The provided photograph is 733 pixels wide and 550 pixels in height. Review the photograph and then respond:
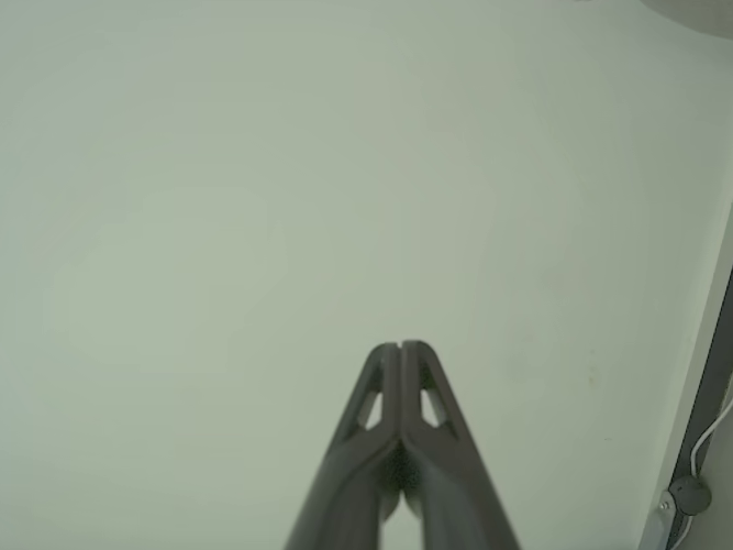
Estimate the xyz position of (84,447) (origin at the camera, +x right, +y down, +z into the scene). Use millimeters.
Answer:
(-402, 246, 764)

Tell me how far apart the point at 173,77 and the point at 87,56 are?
85mm

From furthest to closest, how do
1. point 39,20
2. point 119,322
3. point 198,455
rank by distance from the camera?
1. point 198,455
2. point 119,322
3. point 39,20

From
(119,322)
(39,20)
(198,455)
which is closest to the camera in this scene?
(39,20)

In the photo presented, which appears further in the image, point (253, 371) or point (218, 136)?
point (253, 371)

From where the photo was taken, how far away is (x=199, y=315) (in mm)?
682

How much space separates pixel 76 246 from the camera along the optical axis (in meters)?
0.642

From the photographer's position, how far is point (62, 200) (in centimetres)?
62.0

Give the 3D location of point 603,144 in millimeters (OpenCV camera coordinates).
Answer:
(266, -145, 607)

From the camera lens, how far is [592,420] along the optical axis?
0.761 metres

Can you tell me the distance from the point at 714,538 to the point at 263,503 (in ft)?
2.222

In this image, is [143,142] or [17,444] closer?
[143,142]

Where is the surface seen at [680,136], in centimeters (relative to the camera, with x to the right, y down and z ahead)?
(35.2, -15.4, 60.2)

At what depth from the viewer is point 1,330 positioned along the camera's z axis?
68.6cm

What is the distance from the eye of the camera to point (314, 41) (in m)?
0.560

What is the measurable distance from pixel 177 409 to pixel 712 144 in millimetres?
741

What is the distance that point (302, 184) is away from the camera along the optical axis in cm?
62.0

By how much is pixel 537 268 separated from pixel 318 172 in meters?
0.291

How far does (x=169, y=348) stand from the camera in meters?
0.700

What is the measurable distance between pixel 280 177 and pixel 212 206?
8.5 centimetres

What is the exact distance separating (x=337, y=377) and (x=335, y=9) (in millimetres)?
436

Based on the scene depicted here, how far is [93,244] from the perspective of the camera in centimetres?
64.1

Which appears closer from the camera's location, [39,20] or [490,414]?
[39,20]
